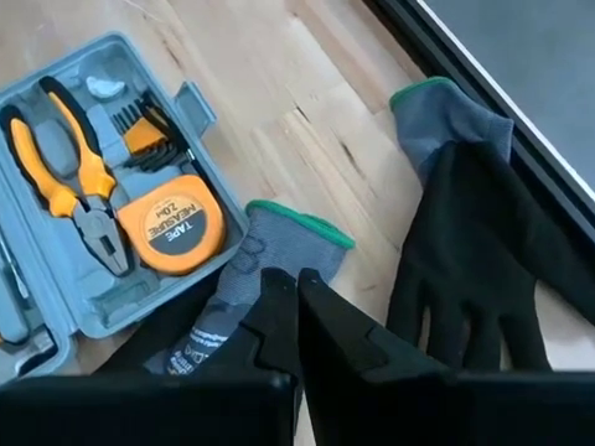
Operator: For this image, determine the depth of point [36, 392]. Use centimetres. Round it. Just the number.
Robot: 3
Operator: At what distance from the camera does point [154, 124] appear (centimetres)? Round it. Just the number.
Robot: 28
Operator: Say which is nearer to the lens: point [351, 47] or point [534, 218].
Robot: point [534, 218]
